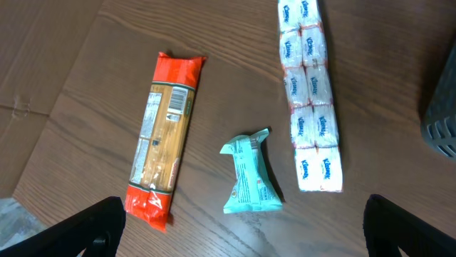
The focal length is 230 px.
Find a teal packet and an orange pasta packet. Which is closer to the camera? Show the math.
Teal packet: pixel (254, 197), depth ~ 33.2 cm
Orange pasta packet: pixel (172, 93), depth ~ 39.4 cm
Depths: 33.2 < 39.4
Closer: teal packet
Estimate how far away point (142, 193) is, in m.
0.379
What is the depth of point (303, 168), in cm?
28.4
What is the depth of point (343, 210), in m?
0.329
